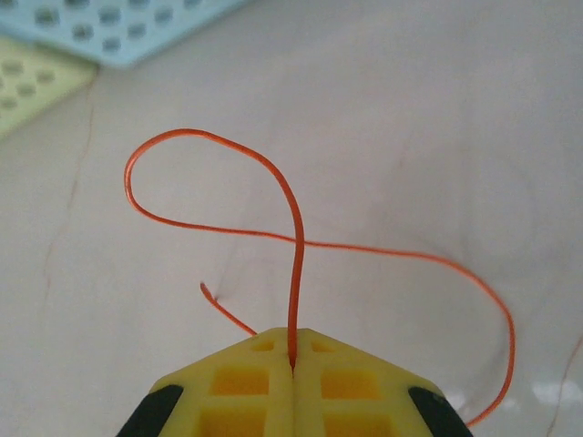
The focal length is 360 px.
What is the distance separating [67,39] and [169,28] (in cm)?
4.1

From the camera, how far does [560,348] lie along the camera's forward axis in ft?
0.45

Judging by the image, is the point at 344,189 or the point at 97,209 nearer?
the point at 344,189

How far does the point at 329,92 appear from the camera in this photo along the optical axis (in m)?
0.15

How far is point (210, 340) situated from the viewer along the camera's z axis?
0.18 metres

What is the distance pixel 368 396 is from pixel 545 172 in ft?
0.37

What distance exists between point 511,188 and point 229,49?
0.14 metres

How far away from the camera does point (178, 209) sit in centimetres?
18.4

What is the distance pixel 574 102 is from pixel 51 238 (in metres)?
0.27

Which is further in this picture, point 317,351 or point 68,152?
point 68,152

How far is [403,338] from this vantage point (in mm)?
154

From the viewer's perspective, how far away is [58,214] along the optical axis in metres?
0.21

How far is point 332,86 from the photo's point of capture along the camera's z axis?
0.15 meters

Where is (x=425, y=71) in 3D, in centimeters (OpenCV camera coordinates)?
(5.4, -5.9, 14.2)

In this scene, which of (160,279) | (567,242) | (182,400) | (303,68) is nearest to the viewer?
(182,400)

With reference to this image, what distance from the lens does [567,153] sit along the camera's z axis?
12.9 centimetres

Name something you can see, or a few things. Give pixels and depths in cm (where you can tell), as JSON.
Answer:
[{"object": "blue basket", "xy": [118, 32], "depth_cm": 14.7}, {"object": "green basket", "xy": [27, 82], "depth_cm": 17.2}, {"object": "orange cable", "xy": [298, 264]}]

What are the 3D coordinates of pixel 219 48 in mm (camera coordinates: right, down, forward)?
(-33, -80, 169)
